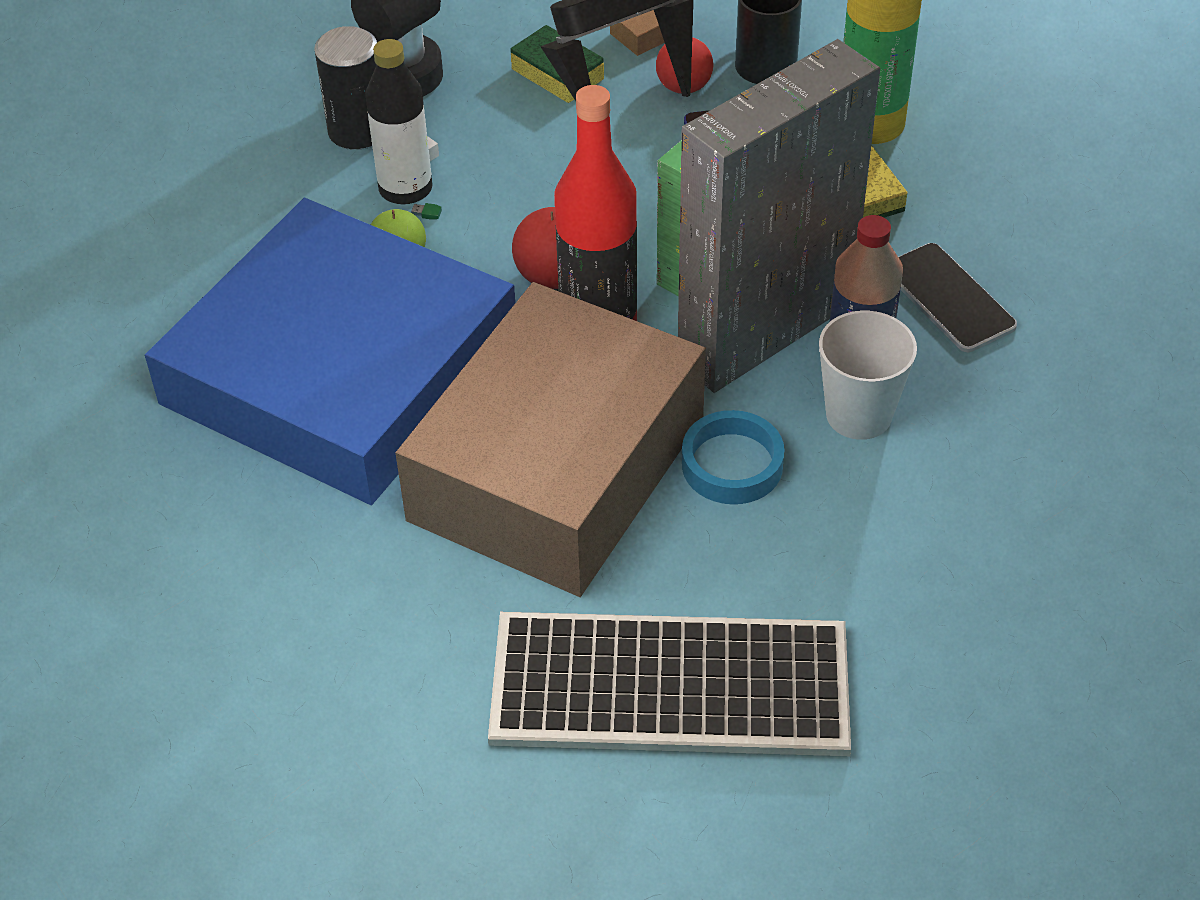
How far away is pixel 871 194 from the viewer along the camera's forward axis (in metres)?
2.007

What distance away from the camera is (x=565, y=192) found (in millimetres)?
1758

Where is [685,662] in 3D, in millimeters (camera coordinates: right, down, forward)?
(73, 181, 1646)

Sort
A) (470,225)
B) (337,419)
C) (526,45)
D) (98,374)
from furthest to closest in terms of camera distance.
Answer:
(526,45) > (470,225) > (98,374) > (337,419)

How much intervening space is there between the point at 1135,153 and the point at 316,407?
0.937m

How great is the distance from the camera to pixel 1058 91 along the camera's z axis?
215.2cm

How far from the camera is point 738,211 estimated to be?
170.3cm

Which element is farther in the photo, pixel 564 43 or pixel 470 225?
pixel 470 225

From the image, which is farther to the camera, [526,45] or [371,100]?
[526,45]

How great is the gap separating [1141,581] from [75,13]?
1386 millimetres

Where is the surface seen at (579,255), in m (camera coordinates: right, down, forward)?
(-0.019, -0.181, 1.792)

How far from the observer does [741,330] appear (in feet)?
6.002

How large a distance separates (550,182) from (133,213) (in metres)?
0.444

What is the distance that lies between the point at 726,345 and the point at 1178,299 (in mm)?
477

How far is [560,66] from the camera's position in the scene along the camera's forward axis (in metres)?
1.864

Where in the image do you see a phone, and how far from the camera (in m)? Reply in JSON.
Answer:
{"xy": [953, 299], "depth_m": 1.933}

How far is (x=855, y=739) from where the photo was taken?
63.52 inches

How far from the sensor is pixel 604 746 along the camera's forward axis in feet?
5.270
